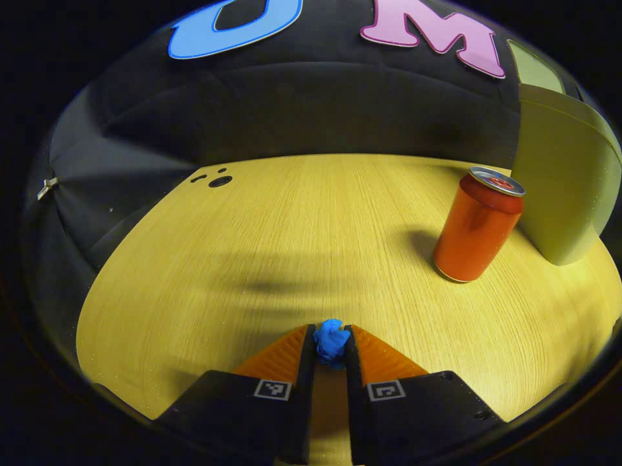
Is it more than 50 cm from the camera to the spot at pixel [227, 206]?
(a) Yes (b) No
(b)
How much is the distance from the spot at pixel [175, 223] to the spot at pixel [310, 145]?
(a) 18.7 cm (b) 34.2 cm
(b)
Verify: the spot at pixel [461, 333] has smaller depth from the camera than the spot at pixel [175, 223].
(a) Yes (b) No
(a)
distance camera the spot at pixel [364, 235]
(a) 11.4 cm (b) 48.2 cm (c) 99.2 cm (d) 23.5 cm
(d)
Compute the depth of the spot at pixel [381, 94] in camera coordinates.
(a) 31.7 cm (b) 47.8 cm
(a)
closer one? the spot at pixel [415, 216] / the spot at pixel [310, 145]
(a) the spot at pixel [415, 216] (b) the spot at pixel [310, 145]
(a)
